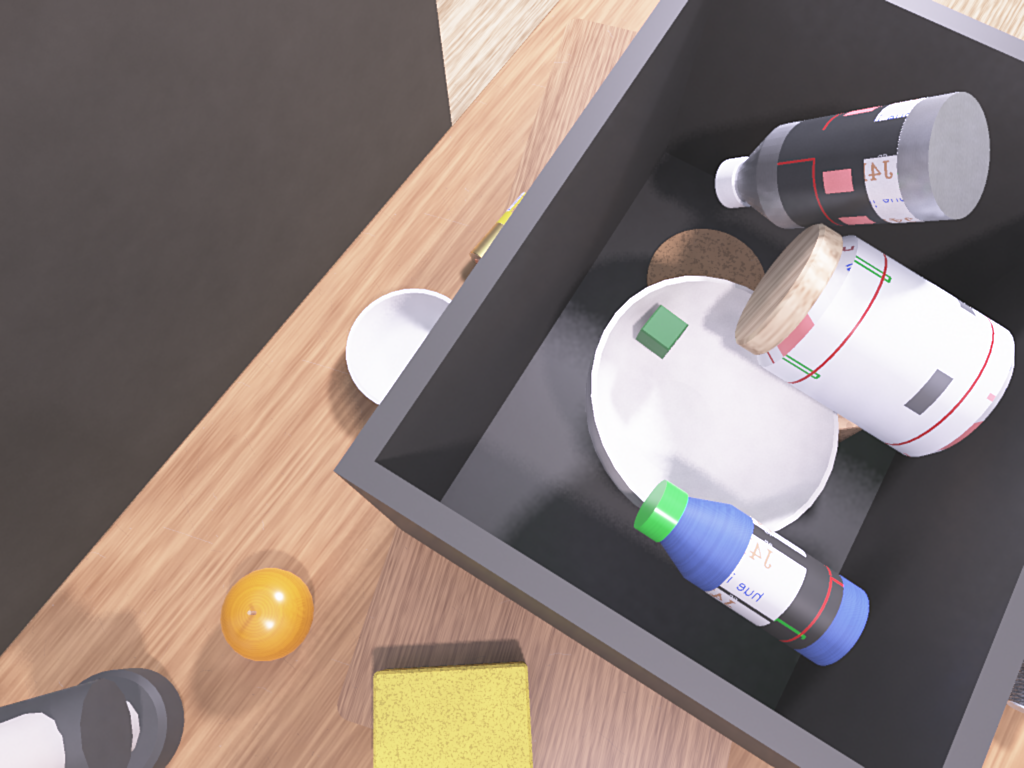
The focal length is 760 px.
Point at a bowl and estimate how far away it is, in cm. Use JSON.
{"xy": [705, 410], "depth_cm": 51.3}
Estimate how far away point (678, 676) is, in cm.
32.4
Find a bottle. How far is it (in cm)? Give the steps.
Pixel: (756, 573)
Endpoints: (645, 500), (857, 638)
Size in pixels = sqrt((857 - 645)^2 + (638 - 500)^2) = 253 px
Physical size ≈ 12.1 cm
Distance = focal length * physical size / size in pixels = 760 * 12.1 / 253 = 36.3 cm
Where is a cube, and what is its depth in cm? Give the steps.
Pixel: (661, 331)
Endpoints: (649, 348), (674, 314)
Size in pixels = sqrt((674 - 649)^2 + (348 - 314)^2) = 42 px
Physical size ≈ 2.6 cm
Distance = focal length * physical size / size in pixels = 760 * 2.6 / 42 = 47.0 cm
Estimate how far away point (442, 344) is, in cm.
37.1
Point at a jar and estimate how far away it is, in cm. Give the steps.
Pixel: (876, 342)
Endpoints: (765, 274), (989, 413)
Size in pixels = sqrt((989 - 765)^2 + (413 - 274)^2) = 264 px
Physical size ≈ 13.8 cm
Distance = focal length * physical size / size in pixels = 760 * 13.8 / 264 = 39.7 cm
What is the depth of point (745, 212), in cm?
63.8
